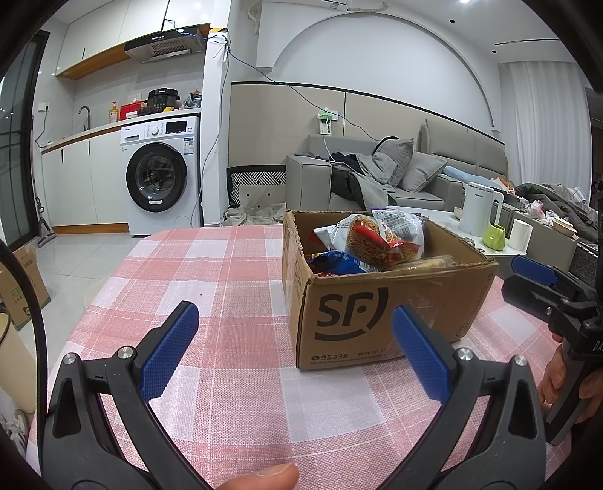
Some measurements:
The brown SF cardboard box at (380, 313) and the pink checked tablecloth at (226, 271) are 27 cm apart.
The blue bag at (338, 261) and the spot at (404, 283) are 7 cm apart.
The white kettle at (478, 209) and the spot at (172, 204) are 191 cm apart.
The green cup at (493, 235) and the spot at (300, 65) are 220 cm apart.
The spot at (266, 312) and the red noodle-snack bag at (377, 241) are 16 cm apart.
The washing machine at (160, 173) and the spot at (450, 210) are 247 cm apart.
